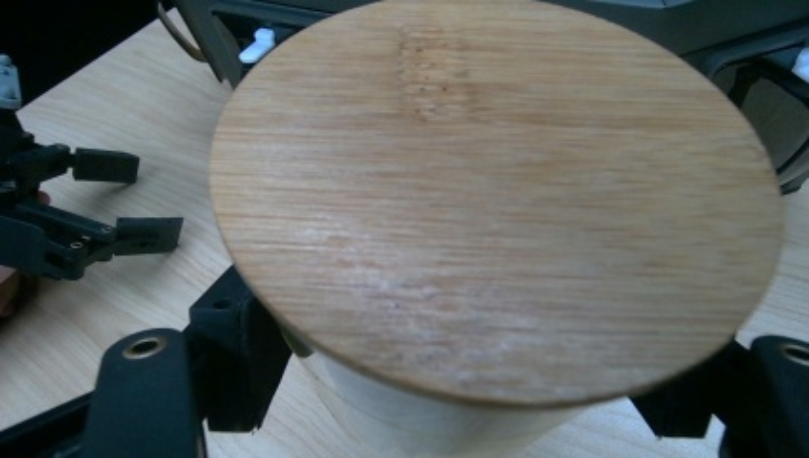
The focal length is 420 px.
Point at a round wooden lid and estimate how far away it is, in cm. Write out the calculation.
Location: (498, 203)
Edge pixels: (214, 203), (779, 203)
Size in the image = 779 - 214 = 565 px
Real size ≈ 9.0 cm
Distance = focal length × real size / size in the image = 420 × 9.0 / 565 = 6.7 cm
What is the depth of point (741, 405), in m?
0.070
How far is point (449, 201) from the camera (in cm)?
6.4
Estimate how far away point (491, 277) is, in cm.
5.8
